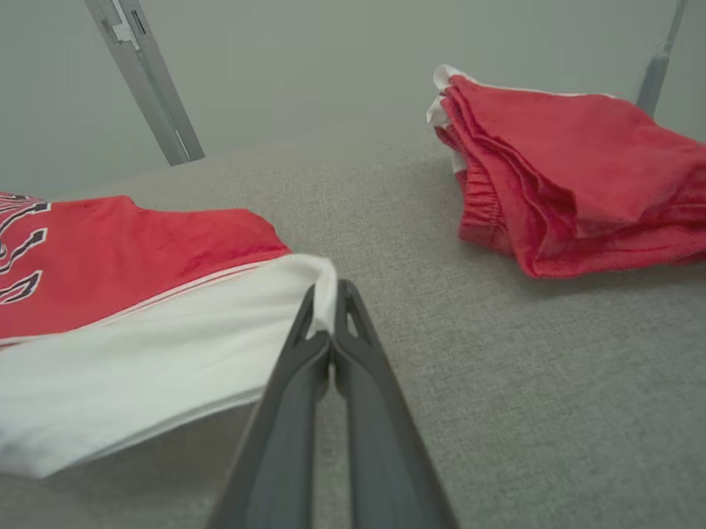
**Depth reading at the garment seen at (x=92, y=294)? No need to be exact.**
19 centimetres

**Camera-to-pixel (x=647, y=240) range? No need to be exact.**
17 centimetres

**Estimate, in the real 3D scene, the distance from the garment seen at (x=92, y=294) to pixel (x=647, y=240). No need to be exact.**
28 centimetres

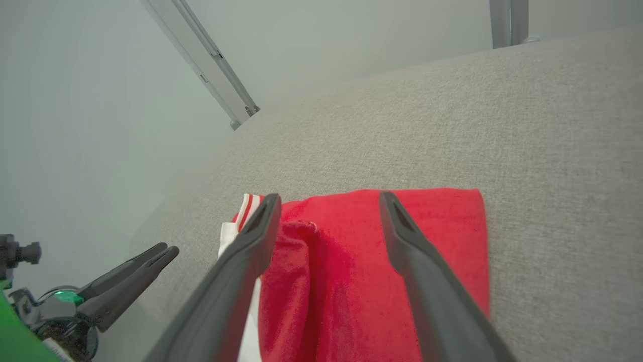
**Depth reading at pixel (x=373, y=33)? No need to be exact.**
68 centimetres

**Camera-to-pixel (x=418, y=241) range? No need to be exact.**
8 centimetres

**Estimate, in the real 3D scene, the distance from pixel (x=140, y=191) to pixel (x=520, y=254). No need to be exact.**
102 centimetres

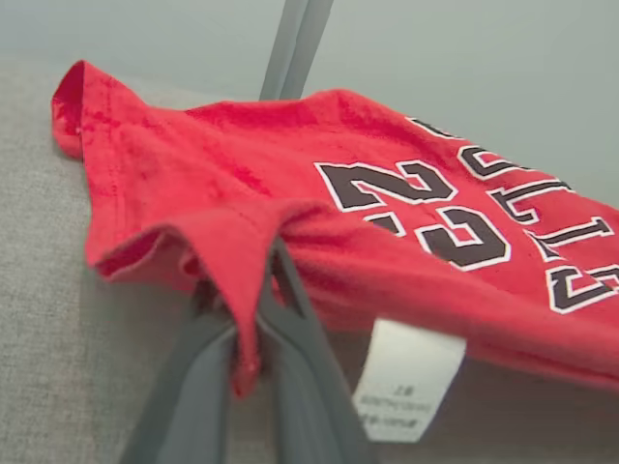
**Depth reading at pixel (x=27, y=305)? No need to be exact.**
17 centimetres

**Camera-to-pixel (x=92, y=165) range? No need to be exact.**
23 centimetres

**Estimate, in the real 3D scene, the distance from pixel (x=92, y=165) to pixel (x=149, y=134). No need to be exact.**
4 centimetres

